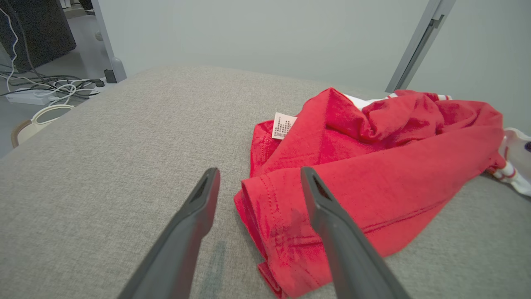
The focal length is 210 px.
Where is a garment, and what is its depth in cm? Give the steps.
Pixel: (395, 154)
Opposite edges: (332, 88), (404, 246)
Span in the image = sqrt((404 - 332)**2 + (246 - 88)**2) = 174 px
Physical span ~ 15.0 cm
Depth = focal length * physical span / span in the image = 210 * 15.0 / 174 = 18.1 cm
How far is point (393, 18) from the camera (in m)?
0.542
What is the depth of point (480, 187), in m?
0.201
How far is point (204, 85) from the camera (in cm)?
33.1
